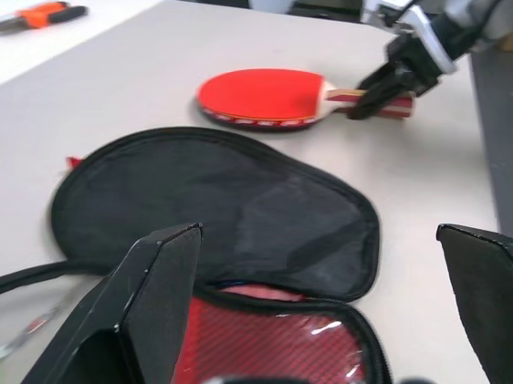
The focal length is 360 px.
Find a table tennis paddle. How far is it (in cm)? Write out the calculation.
Pixel: (262, 98)
Endpoints: (197, 99), (357, 99)
Size in pixels = 357 − 197 = 160 px
Actual size ≈ 18.0 cm
Depth = focal length × actual size ÷ size in pixels = 360 × 18.0 ÷ 160 = 40.5 cm
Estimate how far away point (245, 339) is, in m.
0.219
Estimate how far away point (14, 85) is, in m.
0.448
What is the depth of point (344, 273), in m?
0.256
